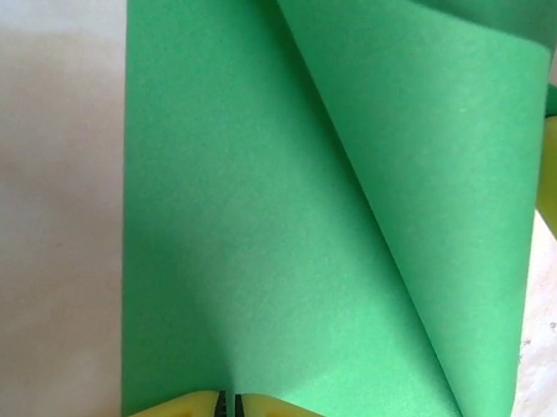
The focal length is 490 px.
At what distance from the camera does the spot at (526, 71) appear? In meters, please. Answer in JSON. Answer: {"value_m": 0.073}
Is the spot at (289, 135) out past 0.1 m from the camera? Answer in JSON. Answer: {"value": false}
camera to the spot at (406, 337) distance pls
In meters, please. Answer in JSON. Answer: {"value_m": 0.111}
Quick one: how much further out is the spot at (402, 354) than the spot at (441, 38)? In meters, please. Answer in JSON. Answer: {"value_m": 0.045}
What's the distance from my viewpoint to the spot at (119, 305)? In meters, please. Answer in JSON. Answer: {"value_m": 0.073}
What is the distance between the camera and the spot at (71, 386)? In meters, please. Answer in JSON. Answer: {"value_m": 0.072}
